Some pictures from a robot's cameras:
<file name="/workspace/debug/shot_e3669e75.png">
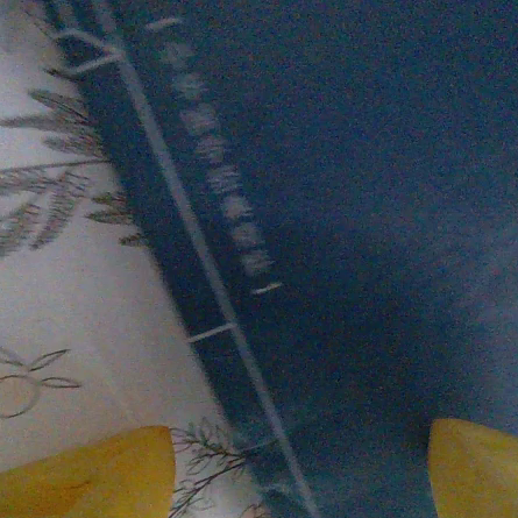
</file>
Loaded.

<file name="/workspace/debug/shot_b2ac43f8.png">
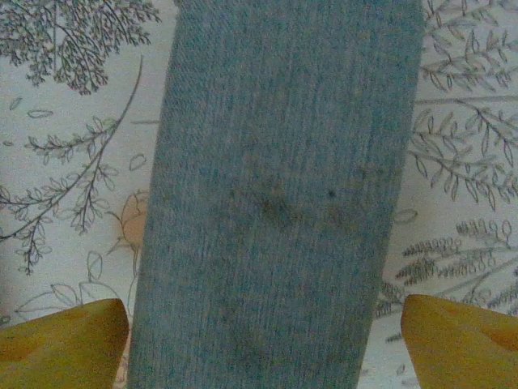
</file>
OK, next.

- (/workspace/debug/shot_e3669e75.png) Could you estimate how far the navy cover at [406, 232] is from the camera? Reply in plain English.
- I'd say 8.9 centimeters.
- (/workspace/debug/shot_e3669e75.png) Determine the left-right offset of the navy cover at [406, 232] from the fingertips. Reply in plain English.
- Maybe 2.1 centimeters to the right.
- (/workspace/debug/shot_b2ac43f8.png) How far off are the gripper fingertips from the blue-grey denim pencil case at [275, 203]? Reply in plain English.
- Looks like 4.0 centimeters.
